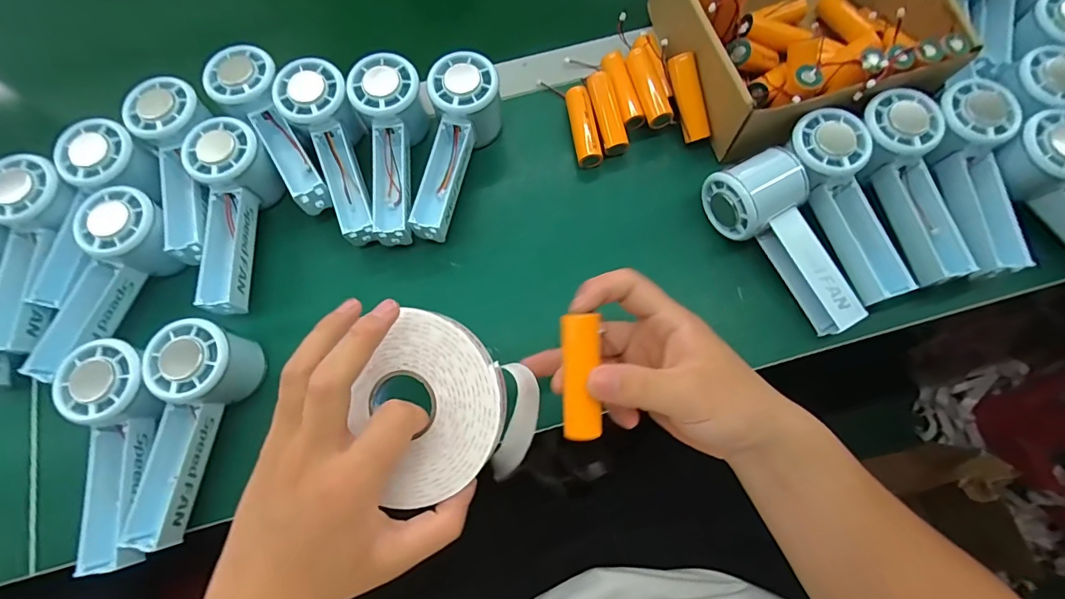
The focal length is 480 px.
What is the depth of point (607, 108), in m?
0.410
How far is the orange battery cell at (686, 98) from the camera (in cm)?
40.8
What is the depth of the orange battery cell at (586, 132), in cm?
42.1
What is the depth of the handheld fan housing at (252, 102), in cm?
39.7
